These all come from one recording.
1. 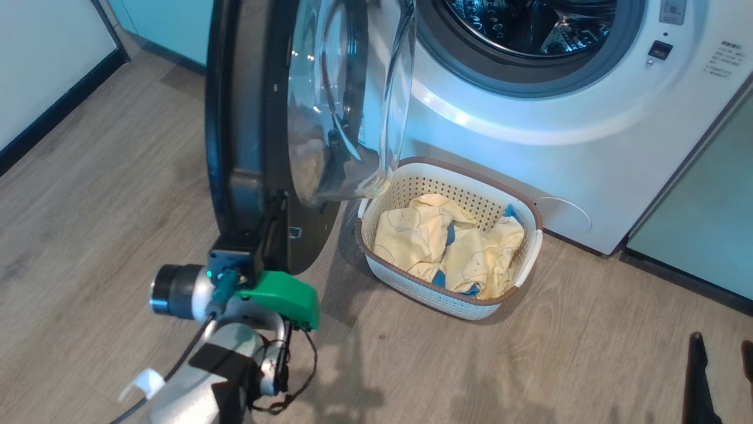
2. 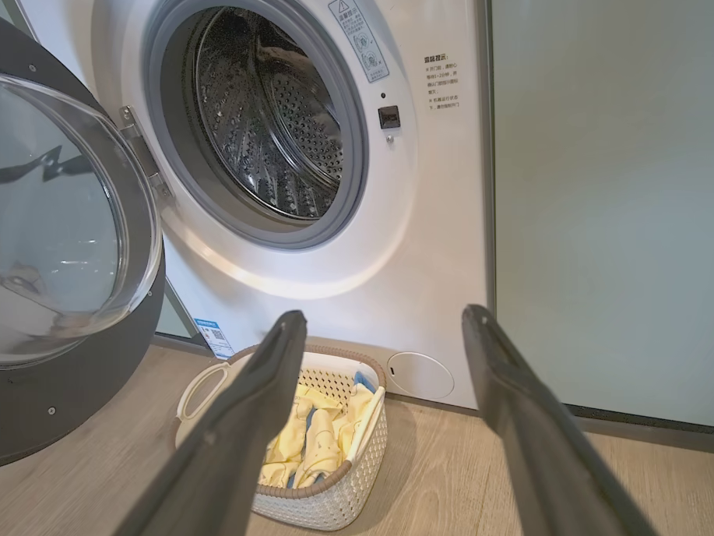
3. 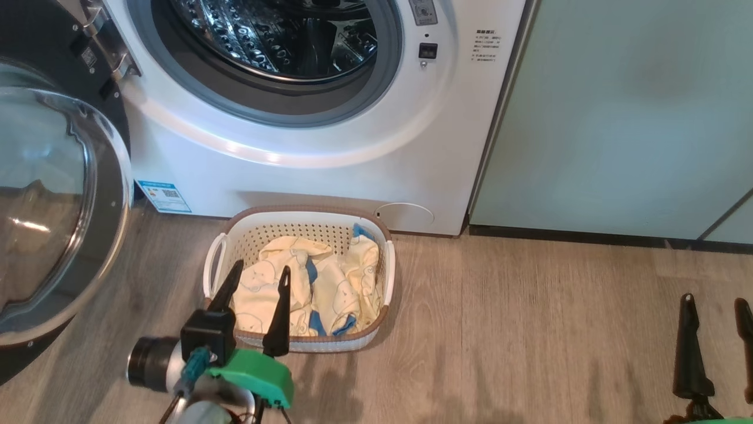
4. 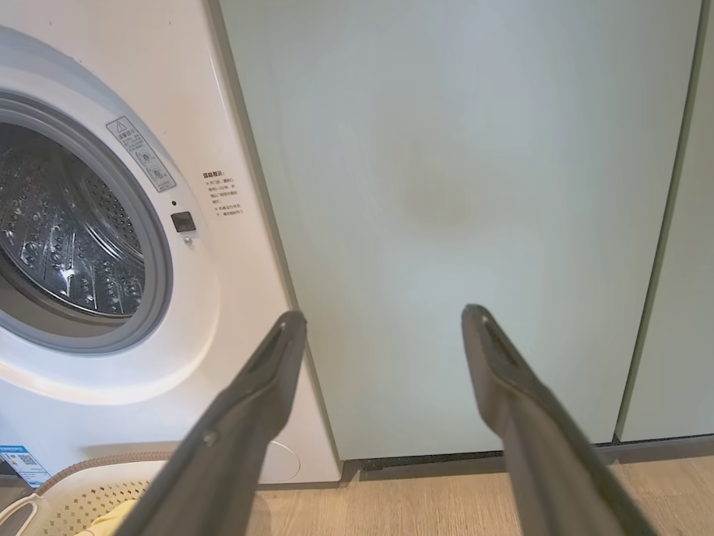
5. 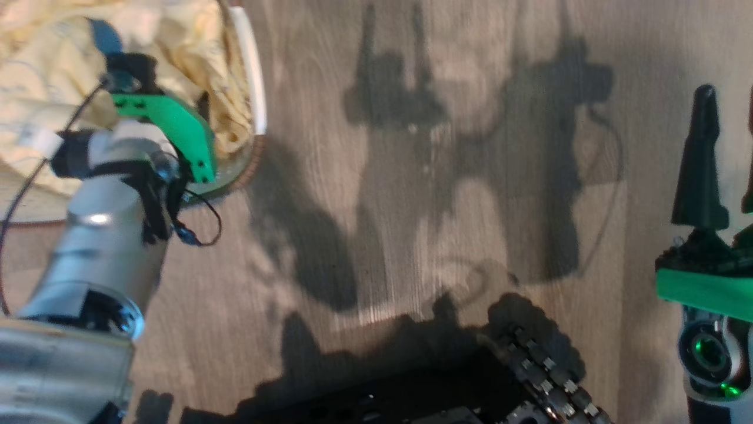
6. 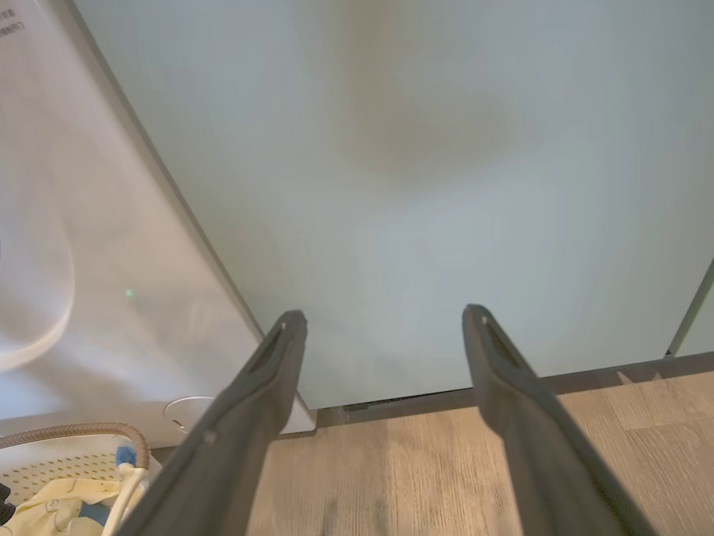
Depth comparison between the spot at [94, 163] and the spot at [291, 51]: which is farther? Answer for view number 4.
Measured from the camera, the farther of the spot at [94, 163] and the spot at [291, 51] is the spot at [94, 163].
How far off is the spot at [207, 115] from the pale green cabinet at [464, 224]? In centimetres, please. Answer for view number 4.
A straight line from the pale green cabinet at [464, 224] to the spot at [207, 115] would be 27.9 cm long.
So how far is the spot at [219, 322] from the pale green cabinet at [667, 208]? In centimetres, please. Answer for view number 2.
The 3D distance between the spot at [219, 322] and the pale green cabinet at [667, 208] comes to 74.3 cm.
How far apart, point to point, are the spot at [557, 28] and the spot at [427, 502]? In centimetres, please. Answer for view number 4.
Measured in 3D, the distance from the spot at [557, 28] to the spot at [427, 502] is 65.4 cm.
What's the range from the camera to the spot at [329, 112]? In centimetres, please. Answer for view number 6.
Measured from the camera, the spot at [329, 112] is 23.5 cm away.
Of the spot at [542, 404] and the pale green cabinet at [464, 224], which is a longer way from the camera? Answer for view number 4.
Checking the spot at [542, 404] against the pale green cabinet at [464, 224], the farther from the camera turns out to be the pale green cabinet at [464, 224].
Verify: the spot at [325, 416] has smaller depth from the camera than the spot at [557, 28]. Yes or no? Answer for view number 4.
no
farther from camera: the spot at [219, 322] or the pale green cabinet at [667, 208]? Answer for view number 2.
Out of the spot at [219, 322] and the pale green cabinet at [667, 208], the one further from the camera is the spot at [219, 322].
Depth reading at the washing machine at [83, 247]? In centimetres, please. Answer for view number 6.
The photo places the washing machine at [83, 247] at a depth of 30.4 cm.
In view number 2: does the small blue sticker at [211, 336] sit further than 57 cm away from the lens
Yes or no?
yes
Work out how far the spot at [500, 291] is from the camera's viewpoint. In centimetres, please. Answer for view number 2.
Relative to the camera, the spot at [500, 291] sits at a depth of 45.9 cm.
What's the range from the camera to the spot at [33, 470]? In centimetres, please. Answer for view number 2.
The estimated depth of the spot at [33, 470] from the camera is 77.1 cm.
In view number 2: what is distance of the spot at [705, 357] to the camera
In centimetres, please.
The distance between the lens and the spot at [705, 357] is 39.2 cm.
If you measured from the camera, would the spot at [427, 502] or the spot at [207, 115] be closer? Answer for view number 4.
Looking at the spot at [427, 502] and the spot at [207, 115], what sits nearer the lens is the spot at [207, 115].
